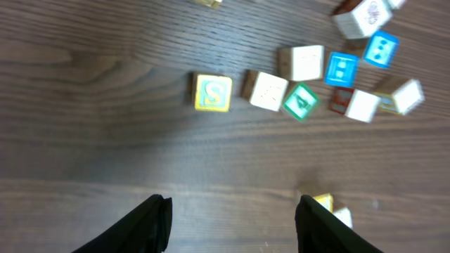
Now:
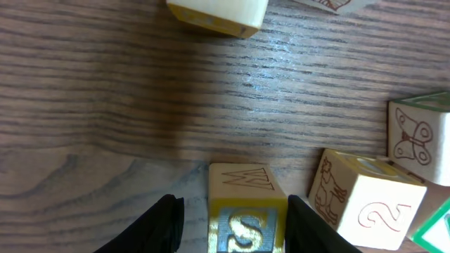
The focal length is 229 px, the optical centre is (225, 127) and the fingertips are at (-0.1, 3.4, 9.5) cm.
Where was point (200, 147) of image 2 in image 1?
[188, 62]
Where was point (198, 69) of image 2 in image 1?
[190, 21]
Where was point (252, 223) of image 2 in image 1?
[216, 90]
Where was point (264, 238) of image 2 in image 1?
[221, 98]
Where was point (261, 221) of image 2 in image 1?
[220, 89]
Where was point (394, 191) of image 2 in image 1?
[274, 80]
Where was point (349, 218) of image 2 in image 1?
[256, 92]
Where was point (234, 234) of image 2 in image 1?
[207, 95]
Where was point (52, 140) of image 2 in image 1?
[108, 51]
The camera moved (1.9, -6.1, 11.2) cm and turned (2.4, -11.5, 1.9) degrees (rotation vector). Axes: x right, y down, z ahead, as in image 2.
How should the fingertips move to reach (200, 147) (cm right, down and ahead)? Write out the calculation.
Match in image 1: (188, 62)
Lens distortion: small
Corrected for the turn = (188, 62) rotated by (-2.4, 11.5, -1.9) degrees = (233, 74)
Parallax in y = 74 - 147 = -73 px
Pixels from centre = 74 - 127 = -53 px
Depth = (focal length * move down - pixels from centre * move ahead) / parallax = (229 * (-6.1) - (-53) * 11.2) / (-73) = (-1396.9 - (-593.6)) / (-73) = -803.3 / (-73) = 11.0 cm
Right of the camera = (x - centre x) * depth / focal length = (200 - 225) * 11.0 / 229 = -1.2 cm
Down from the camera = (y - centre y) * depth / focal length = (147 - 127) * 11.0 / 229 = 1.0 cm
Offset = (right, down, depth) - fingertips = (-1.2, 1.0, 11.0) - (-0.1, 3.4, 9.5) = (-1.1, -2.4, 1.5) cm
Between the fingers? no
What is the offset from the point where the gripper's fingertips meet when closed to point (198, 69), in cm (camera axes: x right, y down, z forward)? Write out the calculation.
Match in image 1: (190, 21)
Lens distortion: small
Corrected for the turn = (190, 21) rotated by (-2.4, 11.5, -1.9) degrees = (233, 34)
Parallax in x = 233 - 198 = 35 px
Pixels from centre = 233 - 225 = 8 px
Depth = (focal length * move right - pixels from centre * move ahead) / parallax = (229 * 1.9 - 8 * 11.2) / 35 = (435.1 - 89.6) / 35 = 345.5 / 35 = 9.9 cm
Right of the camera = (x - centre x) * depth / focal length = (198 - 225) * 9.9 / 229 = -1.2 cm
Down from the camera = (y - centre y) * depth / focal length = (69 - 127) * 9.9 / 229 = -2.5 cm
Offset = (right, down, depth) - fingertips = (-1.2, -2.5, 9.9) - (-0.1, 3.4, 9.5) = (-1.1, -5.9, 0.4) cm
Between the fingers? no
